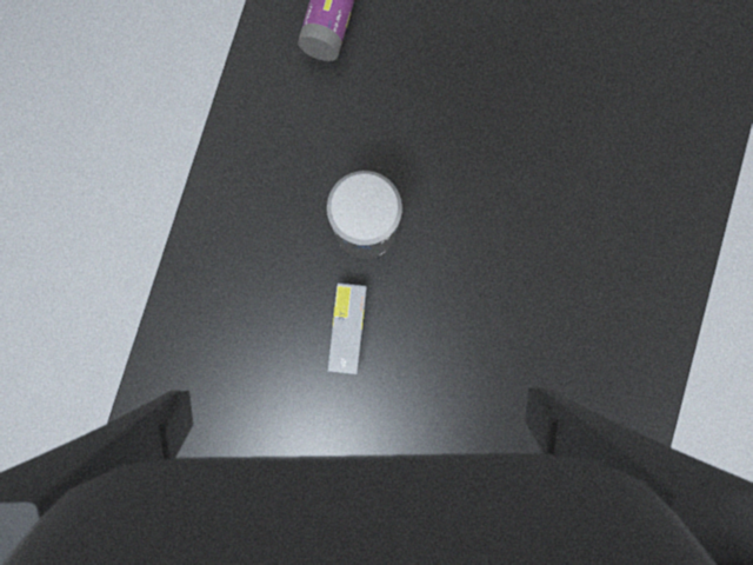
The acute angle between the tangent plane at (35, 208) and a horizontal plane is 0 deg.
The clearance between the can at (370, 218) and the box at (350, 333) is 31mm.
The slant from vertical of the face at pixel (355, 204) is 90 deg.
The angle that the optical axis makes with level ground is 86 deg.
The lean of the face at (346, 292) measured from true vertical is 90 deg.
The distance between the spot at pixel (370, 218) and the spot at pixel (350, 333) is 139mm.
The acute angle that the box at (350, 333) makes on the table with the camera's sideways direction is 84 deg.
